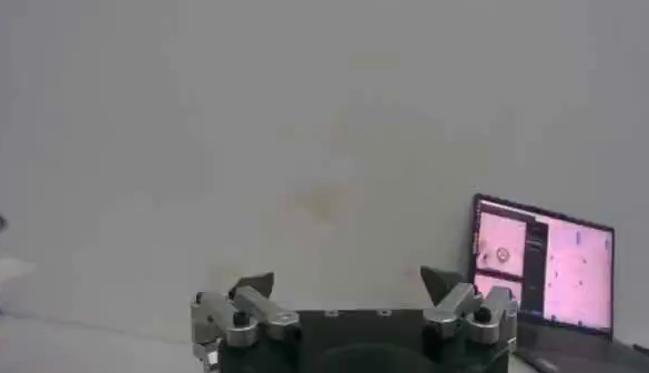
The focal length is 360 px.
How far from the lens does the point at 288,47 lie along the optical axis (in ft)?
2.307

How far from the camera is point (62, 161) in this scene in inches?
25.72

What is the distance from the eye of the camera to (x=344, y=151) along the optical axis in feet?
2.348

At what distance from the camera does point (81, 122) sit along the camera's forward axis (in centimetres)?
65.6

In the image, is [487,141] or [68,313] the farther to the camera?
[487,141]

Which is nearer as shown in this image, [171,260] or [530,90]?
[171,260]

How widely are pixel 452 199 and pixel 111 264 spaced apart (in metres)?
0.670

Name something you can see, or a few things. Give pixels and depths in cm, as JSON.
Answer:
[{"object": "open laptop", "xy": [541, 275], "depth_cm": 74.0}]

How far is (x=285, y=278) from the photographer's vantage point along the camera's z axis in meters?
0.700

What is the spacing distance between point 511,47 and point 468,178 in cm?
29.9

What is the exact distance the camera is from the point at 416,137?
2.416ft

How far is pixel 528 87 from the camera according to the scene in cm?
77.3

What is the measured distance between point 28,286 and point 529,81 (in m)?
1.063

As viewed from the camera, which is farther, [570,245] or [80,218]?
[570,245]

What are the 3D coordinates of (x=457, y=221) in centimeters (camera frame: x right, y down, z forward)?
(27.9, 7.3, 75.0)

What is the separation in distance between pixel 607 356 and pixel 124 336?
838mm

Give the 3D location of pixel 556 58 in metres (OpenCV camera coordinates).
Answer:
(0.512, -0.282, 0.781)

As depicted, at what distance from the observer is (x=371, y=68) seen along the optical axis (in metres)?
0.724
